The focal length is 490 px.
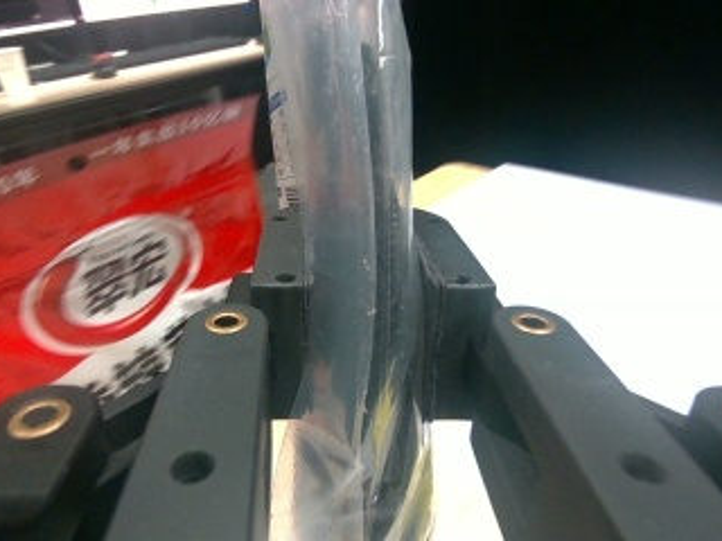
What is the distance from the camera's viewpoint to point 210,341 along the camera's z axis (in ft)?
0.234

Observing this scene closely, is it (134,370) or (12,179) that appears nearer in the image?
(12,179)

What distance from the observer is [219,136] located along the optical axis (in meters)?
0.220

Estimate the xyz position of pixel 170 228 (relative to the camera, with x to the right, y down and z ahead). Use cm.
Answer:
(-9.2, -2.0, 22.9)

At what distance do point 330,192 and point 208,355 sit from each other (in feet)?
0.110

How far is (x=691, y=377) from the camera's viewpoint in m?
0.346

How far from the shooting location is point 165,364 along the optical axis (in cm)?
24.8

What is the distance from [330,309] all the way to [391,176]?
0.025m

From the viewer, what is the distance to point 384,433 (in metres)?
0.090

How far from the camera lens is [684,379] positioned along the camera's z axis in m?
0.344

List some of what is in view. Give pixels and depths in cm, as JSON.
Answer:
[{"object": "red label", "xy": [71, 271], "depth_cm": 20.2}]

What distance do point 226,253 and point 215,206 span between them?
3.0 centimetres

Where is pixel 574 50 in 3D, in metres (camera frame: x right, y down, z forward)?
(0.327, -0.340, 0.781)

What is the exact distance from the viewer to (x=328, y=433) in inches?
3.50

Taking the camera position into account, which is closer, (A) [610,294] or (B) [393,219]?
(B) [393,219]

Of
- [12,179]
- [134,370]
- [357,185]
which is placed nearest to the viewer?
[357,185]

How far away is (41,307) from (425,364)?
0.602ft

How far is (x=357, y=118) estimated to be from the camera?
79 mm
